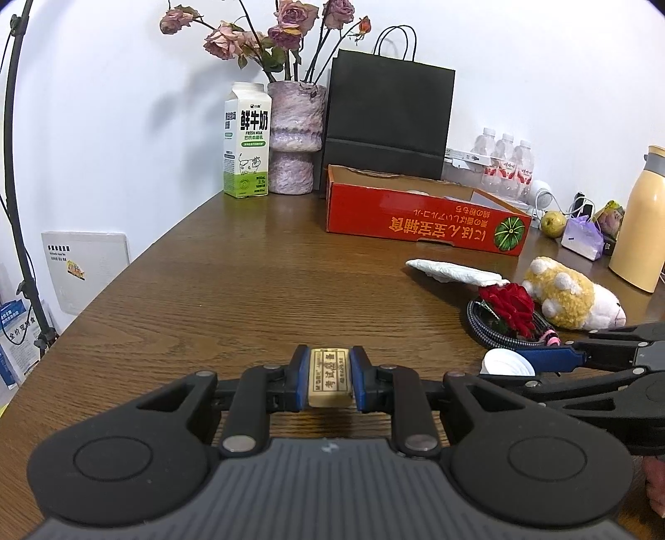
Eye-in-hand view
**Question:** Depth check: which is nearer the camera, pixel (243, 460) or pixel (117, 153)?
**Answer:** pixel (243, 460)

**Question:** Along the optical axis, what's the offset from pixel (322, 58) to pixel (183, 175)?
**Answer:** 11.2 centimetres

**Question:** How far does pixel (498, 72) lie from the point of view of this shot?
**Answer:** 59.6 centimetres

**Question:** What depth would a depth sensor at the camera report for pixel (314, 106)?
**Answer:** 55.5 centimetres

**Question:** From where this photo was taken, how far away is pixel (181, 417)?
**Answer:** 6.5 centimetres

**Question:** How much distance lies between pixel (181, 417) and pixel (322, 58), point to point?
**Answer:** 75.9 centimetres

